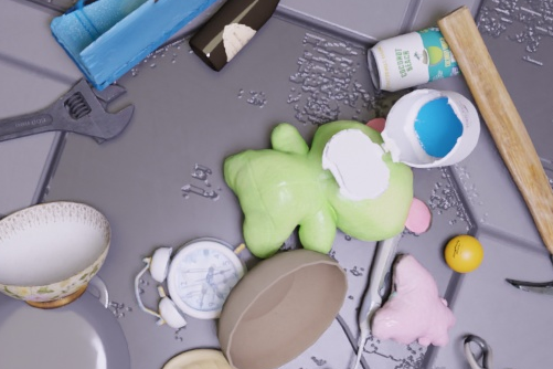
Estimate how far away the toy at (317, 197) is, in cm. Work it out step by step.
Edge pixels: (224, 180), (412, 180)
Real span ≈ 19.5 cm
Span in the image = 412 − 224 = 188 px
Focal length ≈ 1010 px
Distance = focal length × real span ÷ span in the image = 1010 × 19.5 ÷ 188 = 104.8 cm
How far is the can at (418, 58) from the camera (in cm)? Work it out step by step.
Edge pixels: (369, 71), (450, 49)
Real span ≈ 8.7 cm
Span in the image = √((450 − 369)² + (71 − 49)²) = 84 px
Distance = focal length × real span ÷ span in the image = 1010 × 8.7 ÷ 84 = 104.6 cm
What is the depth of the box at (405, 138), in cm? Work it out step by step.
Edge pixels: (322, 168), (472, 104)
Real span ≈ 15.9 cm
Span in the image = √((472 − 322)² + (168 − 104)²) = 163 px
Distance = focal length × real span ÷ span in the image = 1010 × 15.9 ÷ 163 = 98.5 cm
